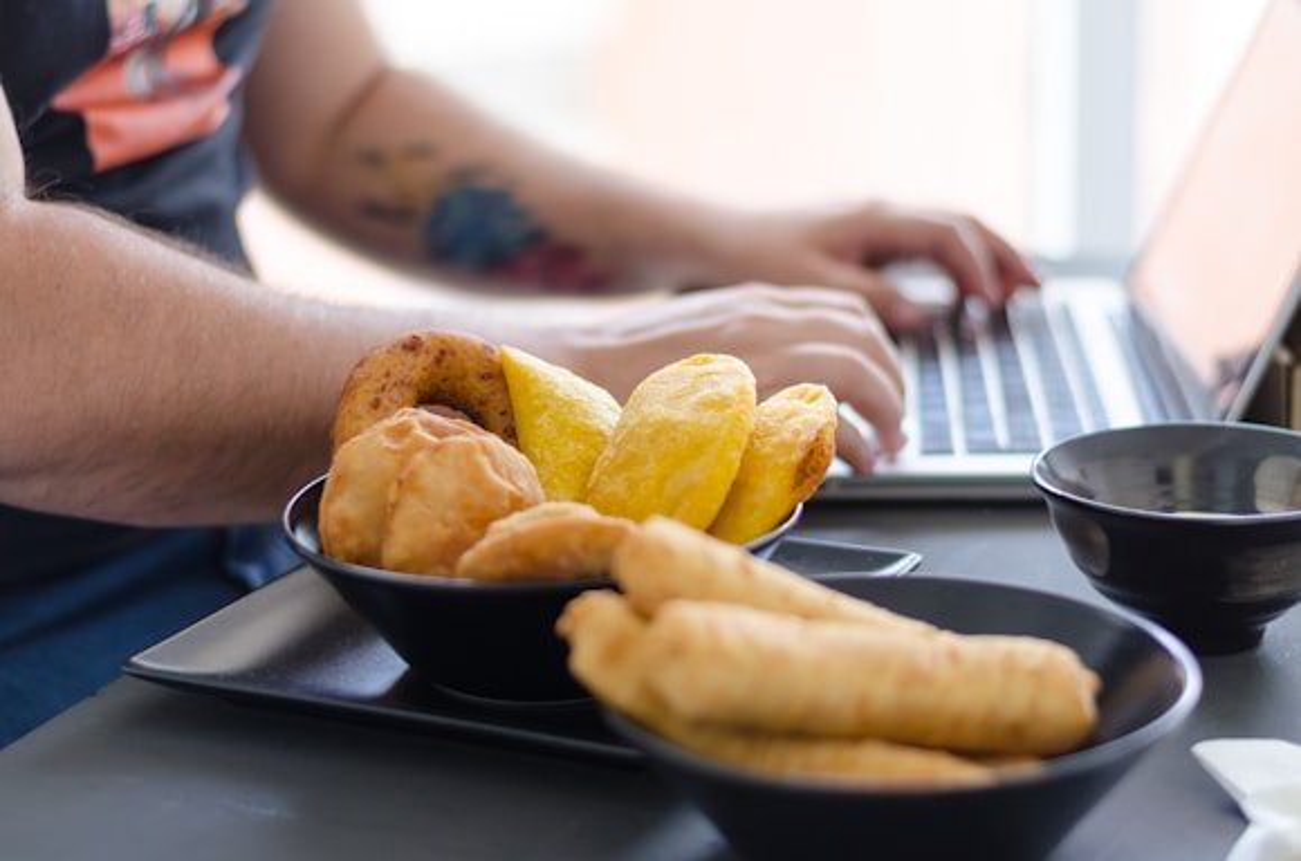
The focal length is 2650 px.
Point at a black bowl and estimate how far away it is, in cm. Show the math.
Position in the image: (465, 617)
Edge pixels: (299, 554), (770, 554)
Apparent span = 770 - 299 = 471 px
True span: about 14.4 cm
Distance = focal length * true span / apparent span = 2650 * 14.4 / 471 = 81.0 cm
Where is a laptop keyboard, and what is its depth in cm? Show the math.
Position in the image: (1001, 382)
Edge pixels: (916, 389), (1091, 377)
Apparent span = sqrt((1091 - 916)^2 + (389 - 377)^2) = 175 px
True span: about 8.3 cm
Distance = focal length * true span / apparent span = 2650 * 8.3 / 175 = 125.7 cm
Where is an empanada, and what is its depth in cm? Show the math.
Position in the image: (678, 442)
Edge pixels: (617, 514), (743, 362)
Apparent span = sqrt((743 - 617)^2 + (514 - 362)^2) = 197 px
True span: about 6.2 cm
Distance = focal length * true span / apparent span = 2650 * 6.2 / 197 = 83.4 cm
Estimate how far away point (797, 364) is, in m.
1.101
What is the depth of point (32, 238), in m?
1.001
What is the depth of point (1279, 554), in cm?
84.7
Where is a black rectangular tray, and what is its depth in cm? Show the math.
Position in the image: (380, 687)
Edge pixels: (131, 673), (918, 559)
Apparent span = sqrt((918 - 131)^2 + (673 - 559)^2) = 795 px
True span: about 26.3 cm
Distance = focal length * true span / apparent span = 2650 * 26.3 / 795 = 87.7 cm
